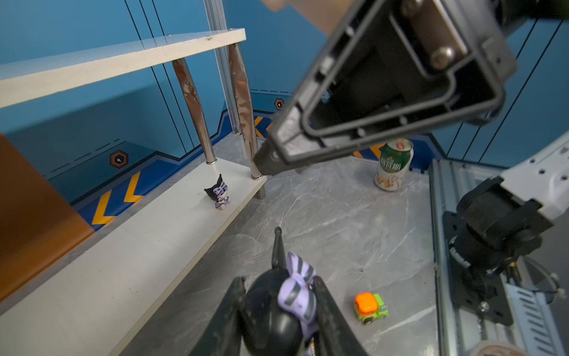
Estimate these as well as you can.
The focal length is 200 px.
the green can @ [394, 165] observed depth:
46.2cm.
the point at [444, 75] observed depth:
7.3cm.
the point at [308, 117] observed depth:
7.6cm.
the point at [217, 190] observed depth:
39.6cm.
the point at [230, 58] observed depth:
34.9cm.
the purple-black figurine @ [283, 305] observed depth:
7.6cm.
